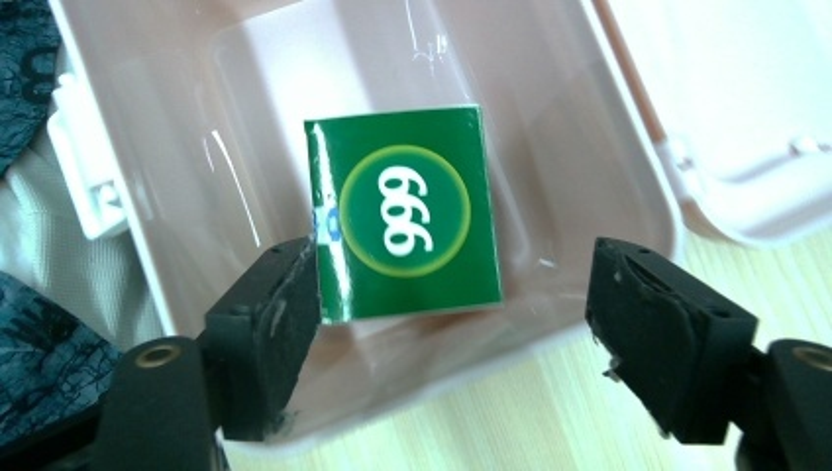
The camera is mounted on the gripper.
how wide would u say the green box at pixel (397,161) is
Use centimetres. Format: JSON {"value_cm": 7.3}
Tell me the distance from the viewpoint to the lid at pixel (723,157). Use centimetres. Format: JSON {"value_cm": 19.6}
